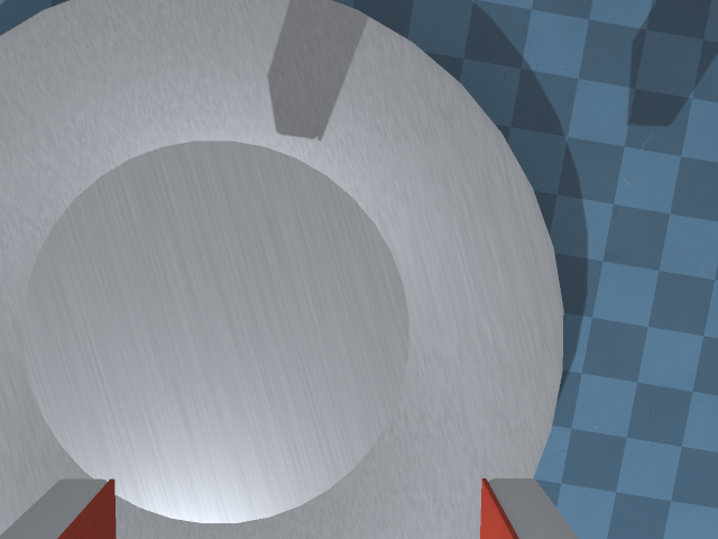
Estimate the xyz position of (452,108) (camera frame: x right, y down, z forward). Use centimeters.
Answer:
(3.3, -5.6, 20.8)

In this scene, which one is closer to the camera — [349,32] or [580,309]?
[349,32]

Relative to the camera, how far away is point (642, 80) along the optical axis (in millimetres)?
225

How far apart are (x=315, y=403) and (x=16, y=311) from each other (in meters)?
0.117

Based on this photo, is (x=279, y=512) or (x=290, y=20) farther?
(x=279, y=512)

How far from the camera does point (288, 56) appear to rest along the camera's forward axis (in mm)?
210

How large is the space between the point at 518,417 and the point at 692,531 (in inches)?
3.59

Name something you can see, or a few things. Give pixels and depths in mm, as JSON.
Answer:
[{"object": "plate", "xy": [264, 275], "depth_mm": 223}]

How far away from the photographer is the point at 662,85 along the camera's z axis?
22.5 centimetres

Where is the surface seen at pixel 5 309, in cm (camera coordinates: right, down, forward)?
(-13.1, 1.5, 22.1)

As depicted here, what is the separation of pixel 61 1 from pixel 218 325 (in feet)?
0.436

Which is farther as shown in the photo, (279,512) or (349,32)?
(279,512)

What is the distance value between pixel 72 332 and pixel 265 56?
0.124 metres

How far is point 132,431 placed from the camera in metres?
0.226

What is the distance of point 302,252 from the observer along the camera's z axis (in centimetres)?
22.3

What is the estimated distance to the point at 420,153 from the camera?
0.213m

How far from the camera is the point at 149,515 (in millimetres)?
227

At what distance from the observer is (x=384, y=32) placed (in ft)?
0.672
